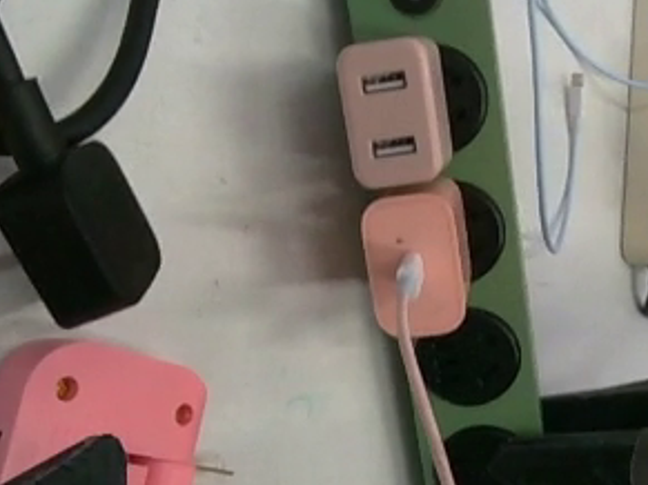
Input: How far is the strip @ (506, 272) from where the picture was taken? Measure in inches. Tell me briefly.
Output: About 11.6in.
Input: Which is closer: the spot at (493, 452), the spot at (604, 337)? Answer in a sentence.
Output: Pretty sure it's the spot at (493, 452).
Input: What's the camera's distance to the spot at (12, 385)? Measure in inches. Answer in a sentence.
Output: I'd estimate 8.1in.
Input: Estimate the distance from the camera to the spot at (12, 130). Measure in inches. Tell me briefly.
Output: Somewhere near 7.5in.
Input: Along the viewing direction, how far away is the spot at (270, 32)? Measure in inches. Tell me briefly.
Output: 11.1in or so.
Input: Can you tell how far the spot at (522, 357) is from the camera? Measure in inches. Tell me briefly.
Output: About 11.8in from the camera.
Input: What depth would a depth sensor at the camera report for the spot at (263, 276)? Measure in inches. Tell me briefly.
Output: 11.0in, roughly.
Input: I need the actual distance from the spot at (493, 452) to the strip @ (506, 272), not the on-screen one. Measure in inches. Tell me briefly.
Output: Looks like 2.6in.
